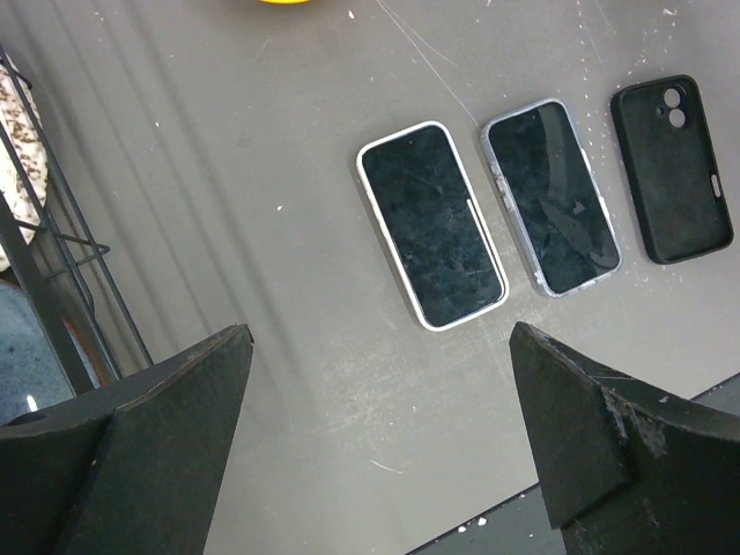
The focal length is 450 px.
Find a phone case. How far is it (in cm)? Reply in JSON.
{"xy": [500, 178], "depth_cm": 35.3}
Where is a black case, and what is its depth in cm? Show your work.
Position in the image: (668, 161)
Edges: (650, 82), (693, 257)
Size in the image = √((693 − 650)² + (257 − 82)²) = 180 px
True size ≈ 15.2 cm
Distance from the camera = focal length × true size / size in the image = 450 × 15.2 / 180 = 38.0 cm
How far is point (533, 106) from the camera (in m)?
0.356
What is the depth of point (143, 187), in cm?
32.7
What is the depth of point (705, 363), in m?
0.386
